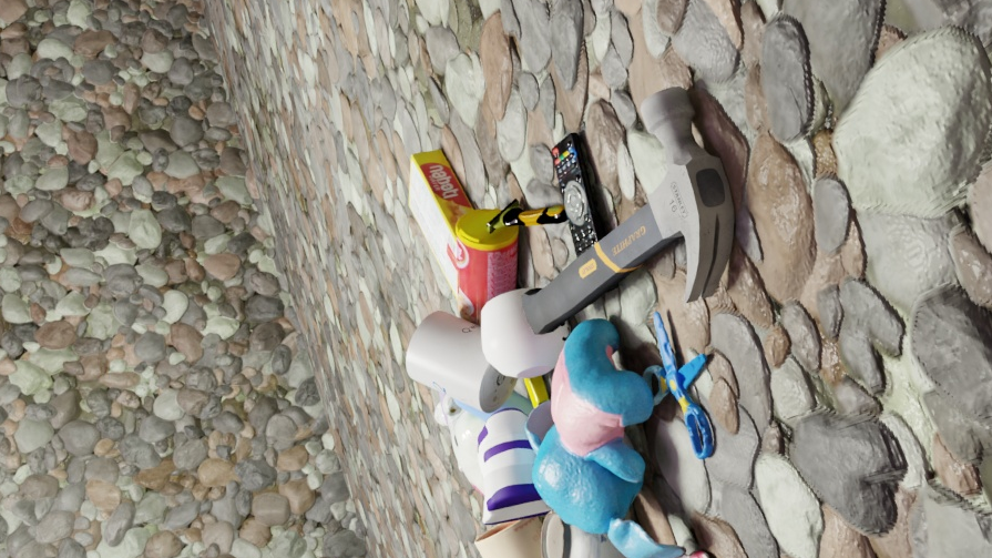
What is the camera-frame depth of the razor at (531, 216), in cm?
100.0
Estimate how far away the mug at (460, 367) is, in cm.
112.0
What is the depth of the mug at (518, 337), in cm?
103.5
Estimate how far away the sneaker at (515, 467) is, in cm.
112.6
